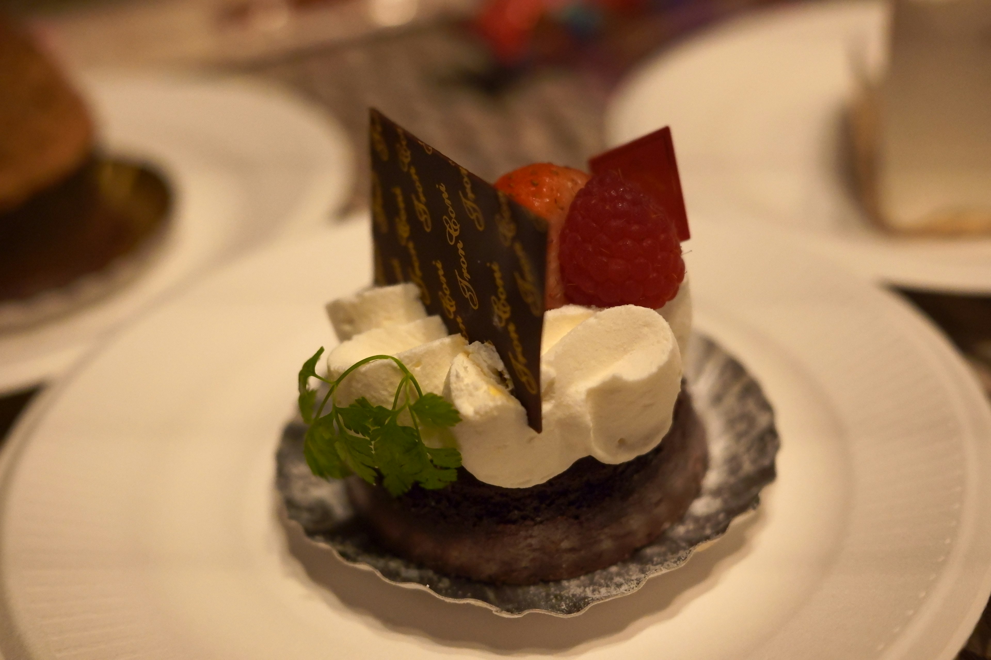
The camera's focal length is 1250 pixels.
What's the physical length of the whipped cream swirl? About 6.0 cm
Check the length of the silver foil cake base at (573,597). About 8.8 cm
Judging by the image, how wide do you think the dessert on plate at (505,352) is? About 6.4 cm
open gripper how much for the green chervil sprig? About 2.9 cm
